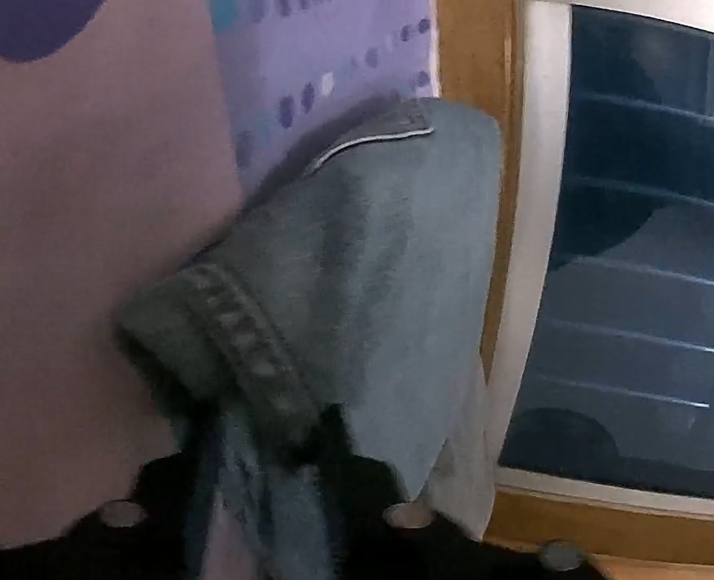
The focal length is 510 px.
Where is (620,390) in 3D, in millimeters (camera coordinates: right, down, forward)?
(371, 137, 624)

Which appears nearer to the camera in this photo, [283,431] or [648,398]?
[283,431]

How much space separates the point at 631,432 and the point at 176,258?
0.730 m

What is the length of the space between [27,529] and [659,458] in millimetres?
824

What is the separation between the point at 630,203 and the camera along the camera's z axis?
508mm

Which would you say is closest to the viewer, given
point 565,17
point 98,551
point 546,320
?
point 98,551

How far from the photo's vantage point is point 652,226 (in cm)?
51.5

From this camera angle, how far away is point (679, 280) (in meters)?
0.533

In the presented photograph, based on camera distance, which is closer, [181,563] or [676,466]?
[181,563]

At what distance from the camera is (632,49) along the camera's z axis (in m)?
0.423

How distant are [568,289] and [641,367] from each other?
0.559 ft

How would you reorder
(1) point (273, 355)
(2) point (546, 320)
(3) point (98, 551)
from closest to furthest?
(3) point (98, 551)
(1) point (273, 355)
(2) point (546, 320)

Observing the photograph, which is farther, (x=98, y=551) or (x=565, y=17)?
(x=565, y=17)

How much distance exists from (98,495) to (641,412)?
0.717m

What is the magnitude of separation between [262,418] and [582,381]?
2.002 feet

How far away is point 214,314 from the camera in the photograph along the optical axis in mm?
121

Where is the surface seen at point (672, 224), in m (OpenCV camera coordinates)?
(0.375, -0.073, 0.506)

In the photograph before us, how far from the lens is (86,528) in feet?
0.236

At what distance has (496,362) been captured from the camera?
0.633 meters

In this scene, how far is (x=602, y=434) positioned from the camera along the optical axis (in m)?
0.663

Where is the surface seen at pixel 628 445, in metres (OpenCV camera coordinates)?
(0.420, 0.229, 0.663)

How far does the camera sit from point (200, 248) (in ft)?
0.462

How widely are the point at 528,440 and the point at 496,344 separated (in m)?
0.195
